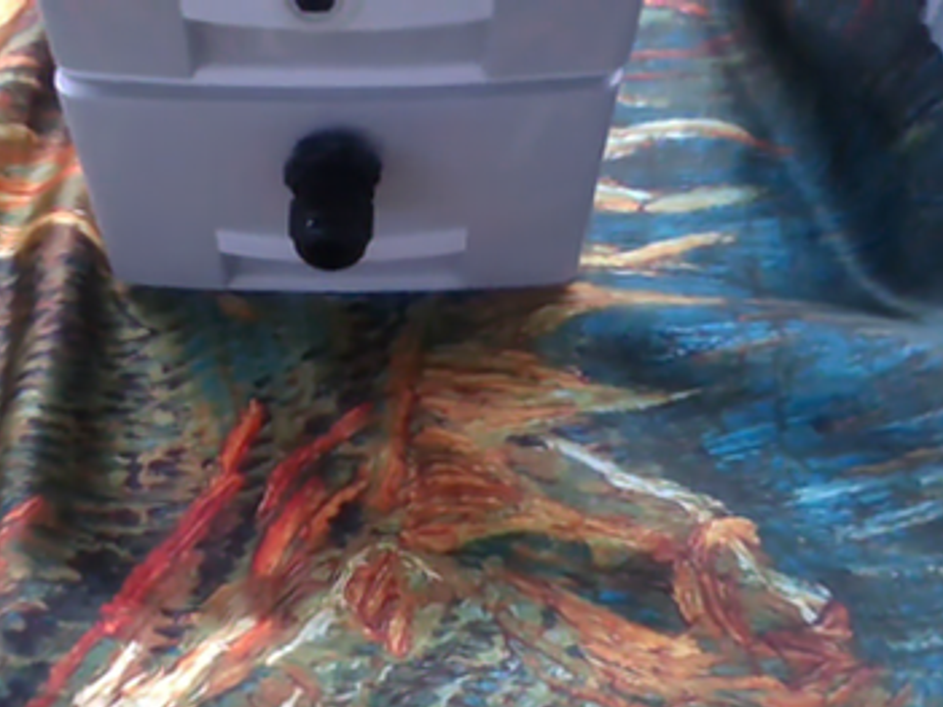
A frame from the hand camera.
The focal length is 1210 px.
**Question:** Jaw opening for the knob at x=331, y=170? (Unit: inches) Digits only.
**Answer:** 1

